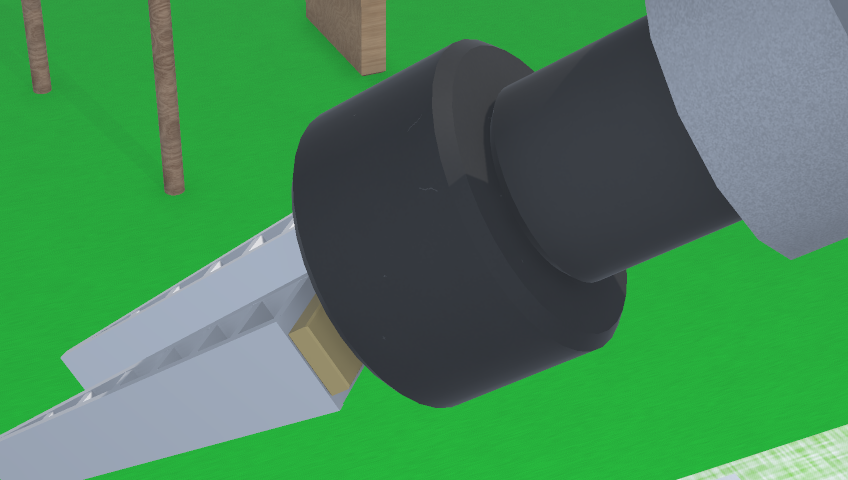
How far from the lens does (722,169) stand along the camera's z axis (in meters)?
0.32

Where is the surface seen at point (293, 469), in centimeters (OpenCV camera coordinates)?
(-14.0, 24.6, 167.6)

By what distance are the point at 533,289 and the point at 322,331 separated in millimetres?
51

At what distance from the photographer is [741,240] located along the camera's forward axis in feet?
6.80

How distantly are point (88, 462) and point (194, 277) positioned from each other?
2.69 inches

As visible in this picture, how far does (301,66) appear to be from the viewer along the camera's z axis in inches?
97.79

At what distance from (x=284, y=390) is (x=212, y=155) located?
74.55 inches

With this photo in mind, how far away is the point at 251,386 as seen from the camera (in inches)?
14.87

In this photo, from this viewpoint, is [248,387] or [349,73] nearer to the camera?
[248,387]

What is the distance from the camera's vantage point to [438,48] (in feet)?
8.35

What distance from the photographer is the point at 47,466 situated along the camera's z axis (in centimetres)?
43.0

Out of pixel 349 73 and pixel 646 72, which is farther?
pixel 349 73

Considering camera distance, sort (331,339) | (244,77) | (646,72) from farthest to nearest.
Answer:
1. (244,77)
2. (331,339)
3. (646,72)

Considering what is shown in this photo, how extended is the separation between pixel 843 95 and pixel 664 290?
168.1 centimetres

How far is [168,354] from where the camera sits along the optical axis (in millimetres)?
400

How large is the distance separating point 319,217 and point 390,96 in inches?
1.30

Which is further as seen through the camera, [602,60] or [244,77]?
[244,77]

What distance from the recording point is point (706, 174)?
1.107 feet

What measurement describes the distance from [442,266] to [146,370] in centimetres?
10.1

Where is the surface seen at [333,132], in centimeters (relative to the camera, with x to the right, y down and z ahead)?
(-2.2, -2.6, 37.4)

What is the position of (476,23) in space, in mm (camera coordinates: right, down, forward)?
(88, -364, 2629)

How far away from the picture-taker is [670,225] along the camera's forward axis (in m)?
0.35

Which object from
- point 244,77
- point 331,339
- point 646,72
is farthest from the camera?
point 244,77
